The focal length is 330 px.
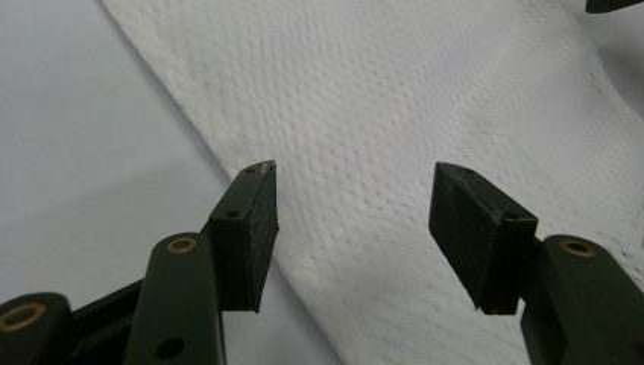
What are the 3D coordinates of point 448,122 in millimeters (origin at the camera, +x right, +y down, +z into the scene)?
(73, -35, 189)

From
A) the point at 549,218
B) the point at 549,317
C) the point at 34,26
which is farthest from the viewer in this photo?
the point at 549,218

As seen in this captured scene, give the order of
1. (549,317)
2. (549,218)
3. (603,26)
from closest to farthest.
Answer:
1. (549,317)
2. (549,218)
3. (603,26)

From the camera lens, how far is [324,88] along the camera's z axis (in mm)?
169

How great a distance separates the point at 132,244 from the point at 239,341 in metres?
0.05

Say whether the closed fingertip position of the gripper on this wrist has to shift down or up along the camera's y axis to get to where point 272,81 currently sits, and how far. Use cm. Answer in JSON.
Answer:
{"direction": "up", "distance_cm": 5.1}

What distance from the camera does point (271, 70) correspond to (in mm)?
161

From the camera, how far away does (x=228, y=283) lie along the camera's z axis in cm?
7.5

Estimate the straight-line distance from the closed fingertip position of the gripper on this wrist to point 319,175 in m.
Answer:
0.04

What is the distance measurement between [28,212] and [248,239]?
0.09 meters

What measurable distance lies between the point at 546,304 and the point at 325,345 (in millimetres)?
86

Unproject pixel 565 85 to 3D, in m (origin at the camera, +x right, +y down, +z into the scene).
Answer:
(0.179, -0.071, 0.240)

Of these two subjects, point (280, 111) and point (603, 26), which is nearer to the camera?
point (280, 111)

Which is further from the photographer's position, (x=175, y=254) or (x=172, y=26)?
(x=172, y=26)

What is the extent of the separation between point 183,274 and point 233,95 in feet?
0.35

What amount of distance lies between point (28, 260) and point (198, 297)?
9.2cm

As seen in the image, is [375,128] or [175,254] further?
[375,128]

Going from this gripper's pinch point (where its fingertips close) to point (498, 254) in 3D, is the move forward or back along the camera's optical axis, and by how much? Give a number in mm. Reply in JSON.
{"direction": "back", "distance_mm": 39}

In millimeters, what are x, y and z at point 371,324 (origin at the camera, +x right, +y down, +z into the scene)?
(20, 59, 137)

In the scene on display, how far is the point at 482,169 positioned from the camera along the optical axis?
7.31 inches

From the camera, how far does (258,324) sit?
12.4cm

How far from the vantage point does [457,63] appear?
8.22 inches

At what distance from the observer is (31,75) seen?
0.413ft

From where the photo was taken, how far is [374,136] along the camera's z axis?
16.7 cm

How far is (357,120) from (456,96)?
0.242 feet

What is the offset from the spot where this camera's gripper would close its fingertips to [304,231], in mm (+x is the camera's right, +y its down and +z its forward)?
(-17, 19, 28)

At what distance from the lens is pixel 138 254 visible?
0.12 metres
